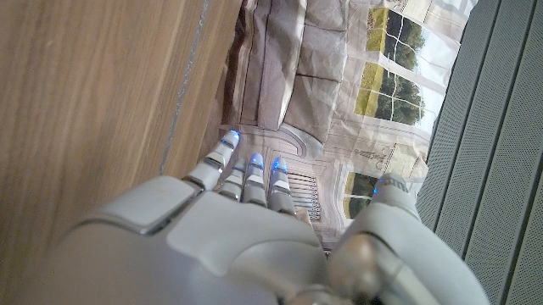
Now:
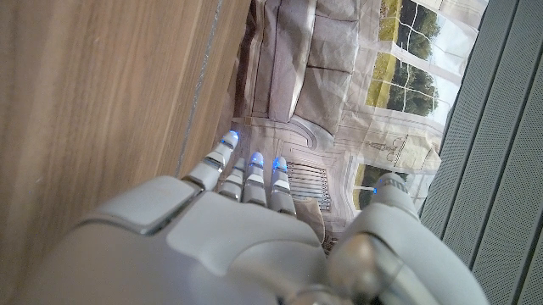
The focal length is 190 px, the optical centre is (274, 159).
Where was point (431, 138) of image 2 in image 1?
[418, 147]
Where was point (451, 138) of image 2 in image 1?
[437, 147]
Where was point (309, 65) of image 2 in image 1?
[298, 73]
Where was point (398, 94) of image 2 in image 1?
[386, 103]
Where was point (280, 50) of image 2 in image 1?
[269, 58]
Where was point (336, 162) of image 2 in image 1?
[326, 170]
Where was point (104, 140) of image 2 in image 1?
[63, 153]
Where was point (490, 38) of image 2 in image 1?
[471, 51]
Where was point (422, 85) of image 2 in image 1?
[409, 94]
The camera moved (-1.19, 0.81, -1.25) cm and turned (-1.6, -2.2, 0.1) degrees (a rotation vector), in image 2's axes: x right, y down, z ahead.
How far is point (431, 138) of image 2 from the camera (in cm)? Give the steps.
Same point in image 1: (418, 147)
Lens distortion: small
With the camera's turn undone = (418, 147) rotated by (1.6, 2.2, -0.1) degrees = (430, 141)
Disparity in y = 141 - 138 = 3 px, too small to triangulate
Estimated depth ≈ 64.4 cm
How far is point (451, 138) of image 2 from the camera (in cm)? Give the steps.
Same point in image 1: (437, 147)
Lens distortion: small
With the camera's turn undone = (437, 147) rotated by (1.6, 2.2, -0.1) degrees = (450, 141)
Disparity in y = 141 - 138 = 3 px, too small to triangulate
Estimated depth ≈ 129.5 cm
